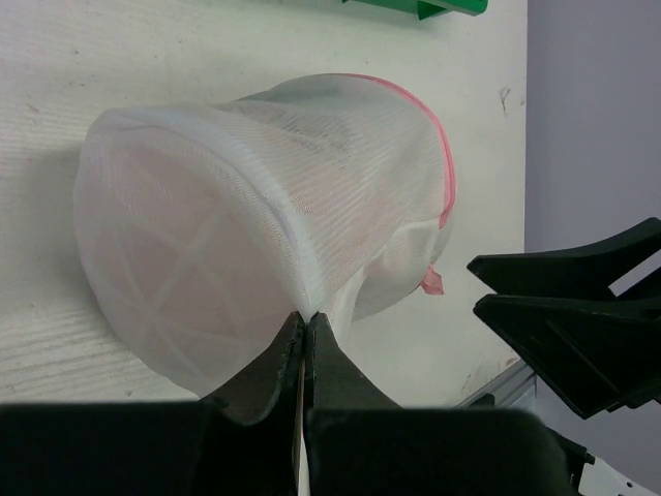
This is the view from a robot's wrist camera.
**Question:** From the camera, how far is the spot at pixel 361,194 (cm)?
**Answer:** 17.4 centimetres.

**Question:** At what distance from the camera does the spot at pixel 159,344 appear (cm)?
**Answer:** 20.3 centimetres.

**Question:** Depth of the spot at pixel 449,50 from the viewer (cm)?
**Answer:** 50.1 centimetres.

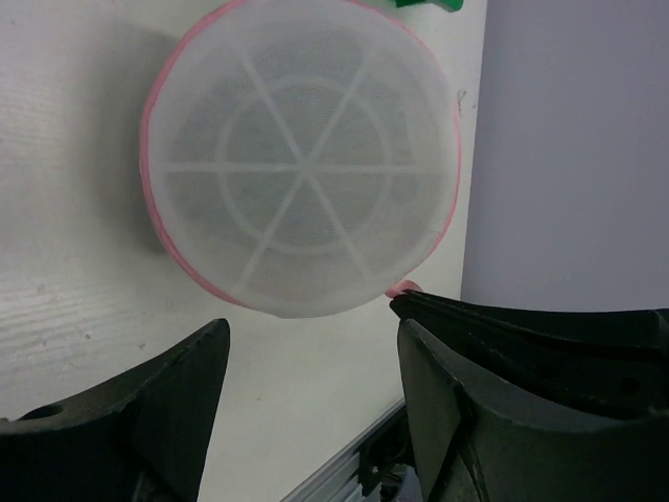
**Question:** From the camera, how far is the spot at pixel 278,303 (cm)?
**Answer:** 20.0 centimetres.

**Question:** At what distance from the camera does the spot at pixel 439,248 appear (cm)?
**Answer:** 63.9 centimetres.

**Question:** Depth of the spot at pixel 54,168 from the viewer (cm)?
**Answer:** 19.4 centimetres.

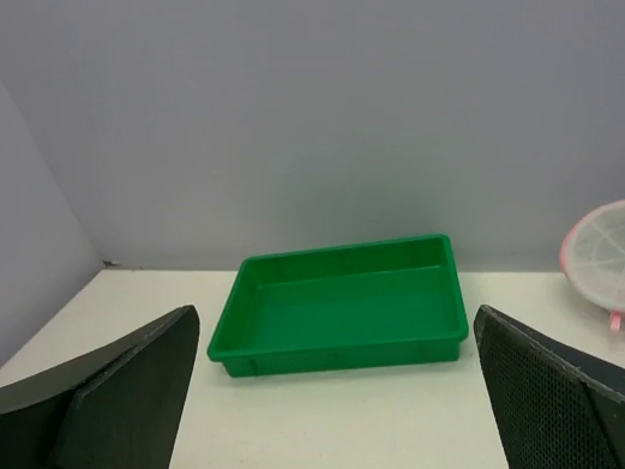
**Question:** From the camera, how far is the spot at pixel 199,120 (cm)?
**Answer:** 83.5 centimetres.

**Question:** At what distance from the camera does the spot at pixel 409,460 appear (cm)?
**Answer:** 53.5 centimetres.

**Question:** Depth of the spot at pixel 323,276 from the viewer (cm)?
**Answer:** 86.3 centimetres.

